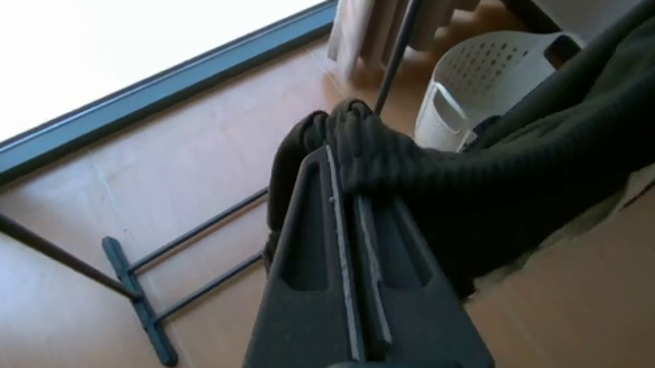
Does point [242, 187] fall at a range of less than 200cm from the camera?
Yes.
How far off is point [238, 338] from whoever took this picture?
125cm.
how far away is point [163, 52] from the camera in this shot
153cm.
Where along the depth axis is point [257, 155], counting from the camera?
149cm.
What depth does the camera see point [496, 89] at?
143cm.
